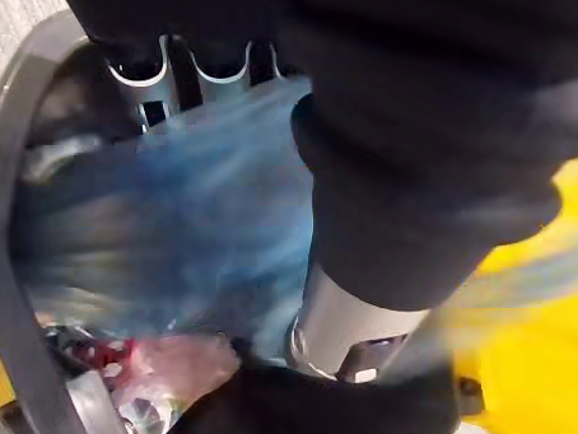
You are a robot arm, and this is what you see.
Does the spot at pixel x=362, y=134 appear closer to the camera than the spot at pixel x=344, y=334 in this picture? Yes or no? Yes
The spot at pixel x=169, y=24 is how far from the camera in millimetres? Answer in a sentence. The spot at pixel x=169, y=24 sits 74 mm from the camera.
how far is the spot at pixel x=541, y=191 from the spot at pixel x=362, y=134 in real life
Give it in millimetres. Answer in a sentence. Going straight from the spot at pixel x=362, y=134 to the spot at pixel x=541, y=191 covers 33 mm.
whats closer to the camera the spot at pixel x=400, y=289 or the spot at pixel x=541, y=191
Answer in a sentence. Weighing the spot at pixel x=400, y=289 against the spot at pixel x=541, y=191 for camera distance, the nearer is the spot at pixel x=541, y=191.
Let me know the depth of the spot at pixel x=474, y=35. Give it in millimetres. Answer in a sentence. In camera coordinates, the spot at pixel x=474, y=35 has a depth of 52 mm.
Range to the spot at pixel x=78, y=125 in millimetres? Answer in a sentence. From the lens, the spot at pixel x=78, y=125 is about 144 mm away.
